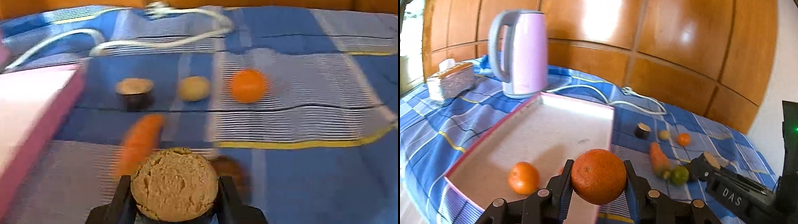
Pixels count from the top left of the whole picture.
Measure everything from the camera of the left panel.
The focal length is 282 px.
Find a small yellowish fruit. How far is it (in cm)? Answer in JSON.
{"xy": [193, 88], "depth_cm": 27.9}
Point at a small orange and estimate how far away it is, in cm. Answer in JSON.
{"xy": [249, 84], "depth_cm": 25.9}
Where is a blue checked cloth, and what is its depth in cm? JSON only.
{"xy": [387, 155], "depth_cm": 18.0}
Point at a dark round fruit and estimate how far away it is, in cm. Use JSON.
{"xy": [230, 168], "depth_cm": 18.6}
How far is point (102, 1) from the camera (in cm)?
50.4
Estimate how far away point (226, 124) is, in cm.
25.4
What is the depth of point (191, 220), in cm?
9.9
